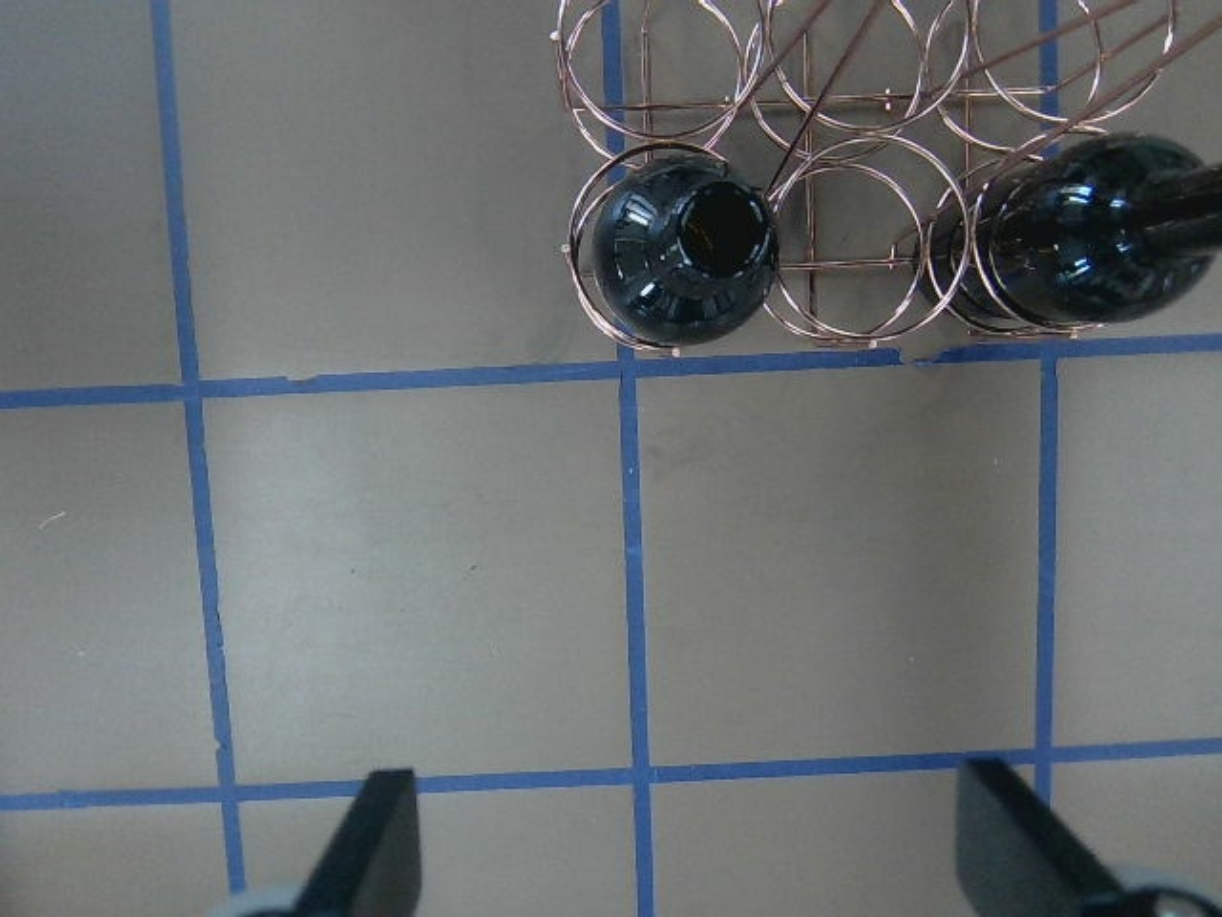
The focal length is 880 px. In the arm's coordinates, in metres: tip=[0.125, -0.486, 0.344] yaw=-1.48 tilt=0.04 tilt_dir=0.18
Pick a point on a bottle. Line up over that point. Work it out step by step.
Bottle: pixel (1100, 234)
Spot straight below the gripper: (641, 526)
Error right in the picture ≈ 0.163 m
Error up in the picture ≈ 0.127 m
Picture right, in the arm's axes = (cos(yaw), sin(yaw)) = (cos(-1.48), sin(-1.48)) = (0.091, -0.996)
Picture up, in the arm's axes = (-sin(yaw), cos(yaw)) = (0.996, 0.091)
Move = error right · picture right + error up · picture up = 0.163 · (0.091, -0.996) + 0.127 · (0.996, 0.091) = (0.141, -0.151) m
Goal = tip + move = (0.125, -0.486) + (0.141, -0.151) = (0.266, -0.637) m
Distance to move = √(0.141² + (-0.151)²) = 0.207 m
Already lined up (within 0.02 m)? 0.207 ≥ 0.02, so no
